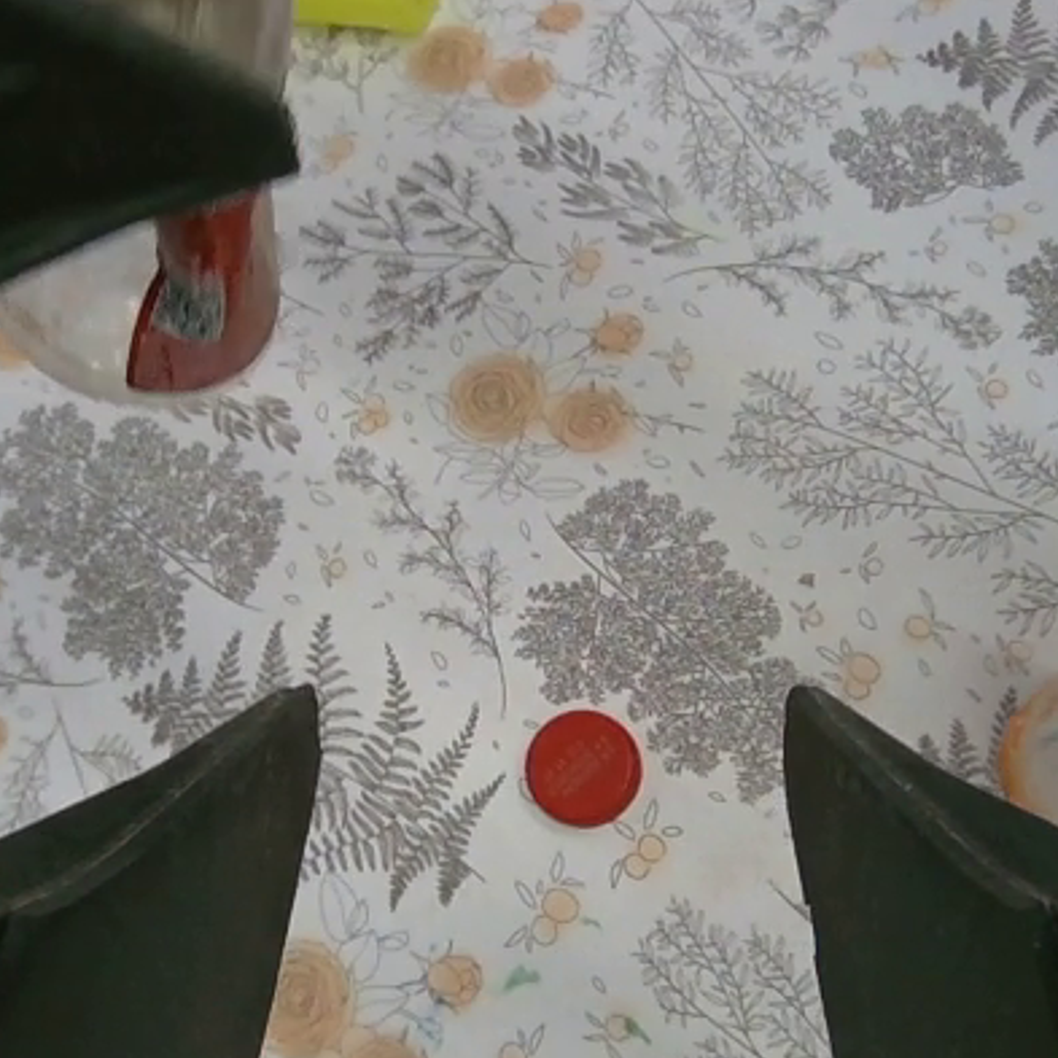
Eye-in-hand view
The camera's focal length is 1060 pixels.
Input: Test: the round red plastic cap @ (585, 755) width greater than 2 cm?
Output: yep
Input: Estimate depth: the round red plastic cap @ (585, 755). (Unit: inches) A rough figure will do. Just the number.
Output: 14
